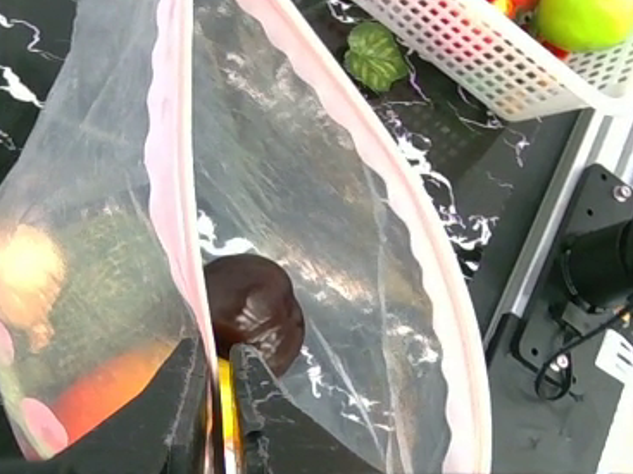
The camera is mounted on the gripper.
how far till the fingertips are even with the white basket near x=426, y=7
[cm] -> About 38.8 cm.
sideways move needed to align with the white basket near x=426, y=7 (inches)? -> About 5.7 in right.
